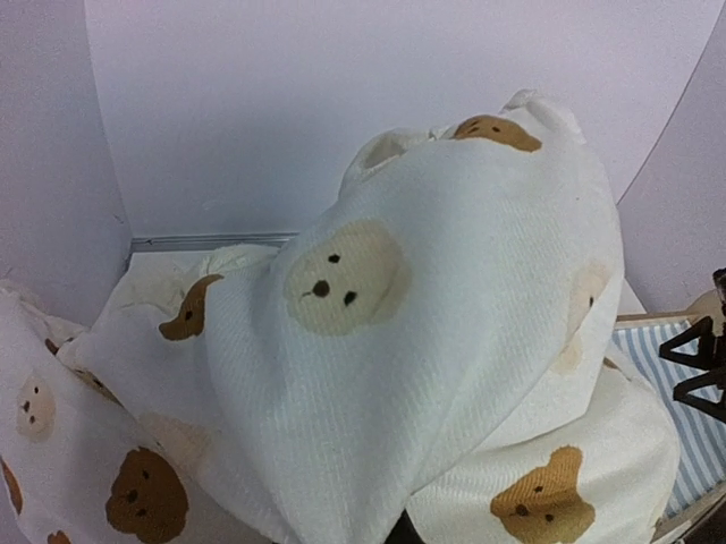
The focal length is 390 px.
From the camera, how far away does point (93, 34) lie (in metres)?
0.37

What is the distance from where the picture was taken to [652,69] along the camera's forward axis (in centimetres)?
55.8

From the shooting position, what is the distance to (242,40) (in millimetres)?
440

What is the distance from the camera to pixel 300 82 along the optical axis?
1.668ft

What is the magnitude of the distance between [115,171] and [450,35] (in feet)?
1.86

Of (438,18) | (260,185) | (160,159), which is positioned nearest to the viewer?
(438,18)

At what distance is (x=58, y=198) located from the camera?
1.180ft

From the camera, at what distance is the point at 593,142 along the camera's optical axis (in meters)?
0.69

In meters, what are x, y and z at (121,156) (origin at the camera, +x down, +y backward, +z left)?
(-0.174, -0.526, 0.369)

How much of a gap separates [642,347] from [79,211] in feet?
2.98

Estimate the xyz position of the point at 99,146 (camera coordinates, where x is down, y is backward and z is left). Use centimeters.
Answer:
(-17.6, -46.9, 37.5)

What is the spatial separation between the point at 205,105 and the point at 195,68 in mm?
61

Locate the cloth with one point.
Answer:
(431, 340)

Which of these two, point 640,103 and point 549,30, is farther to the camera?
point 640,103

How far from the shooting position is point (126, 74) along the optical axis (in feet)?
1.40

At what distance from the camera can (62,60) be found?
0.32 metres

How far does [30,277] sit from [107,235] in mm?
236
